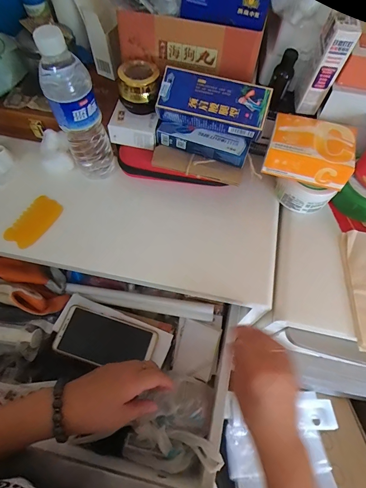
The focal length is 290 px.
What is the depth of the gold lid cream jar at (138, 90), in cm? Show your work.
Edges: (138, 59), (138, 114)
Actual size ≈ 8.0 cm
Apparent size = 114 - 59 = 55 px
Depth = focal length * actual size / apparent size = 290 * 8.0 / 55 = 42.2 cm
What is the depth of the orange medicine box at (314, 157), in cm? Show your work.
Edges: (269, 141), (355, 162)
Actual size ≈ 13.0 cm
Apparent size = sqrt((355 - 269)^2 + (162 - 141)^2) = 89 px
Depth = focal length * actual size / apparent size = 290 * 13.0 / 89 = 42.4 cm
